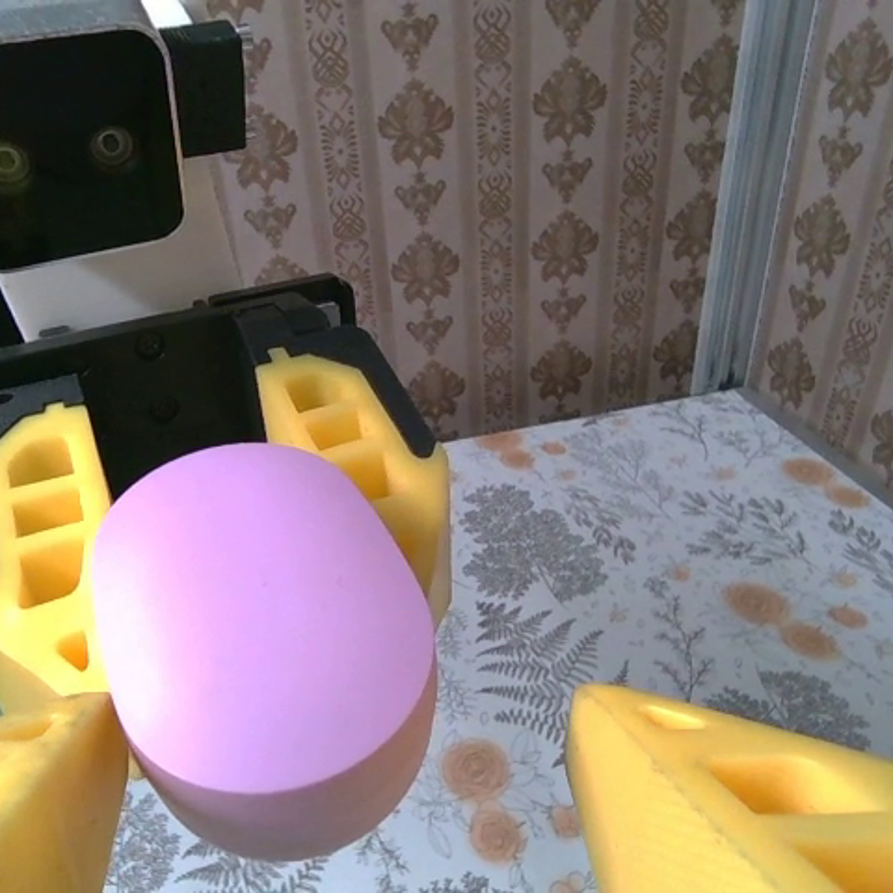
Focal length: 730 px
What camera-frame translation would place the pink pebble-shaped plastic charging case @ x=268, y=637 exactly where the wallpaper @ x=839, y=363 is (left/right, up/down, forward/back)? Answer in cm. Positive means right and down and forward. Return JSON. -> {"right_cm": 46.6, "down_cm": -9.8, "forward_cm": 56.9}
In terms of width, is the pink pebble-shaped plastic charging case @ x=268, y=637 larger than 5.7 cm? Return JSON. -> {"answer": false}
